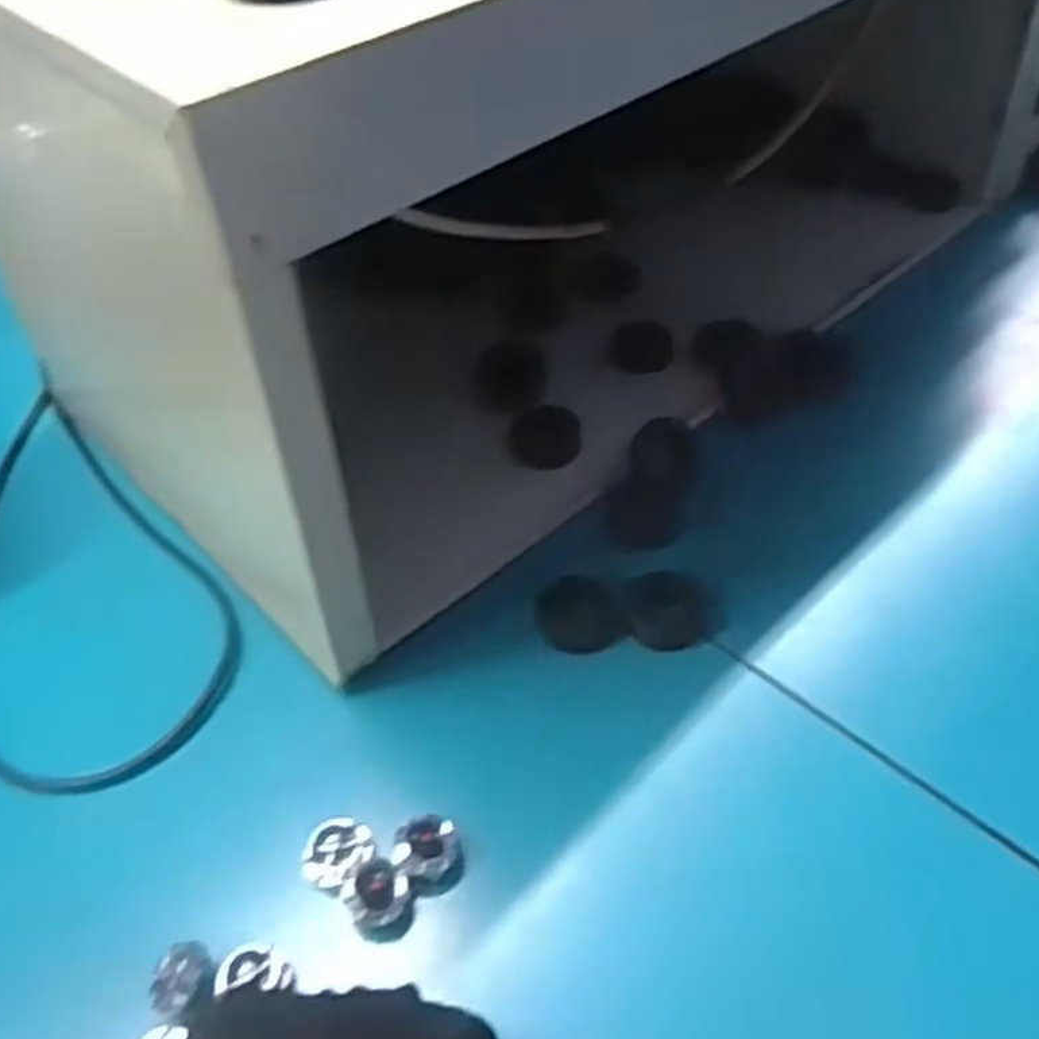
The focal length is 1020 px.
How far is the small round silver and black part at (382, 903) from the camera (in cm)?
39.3
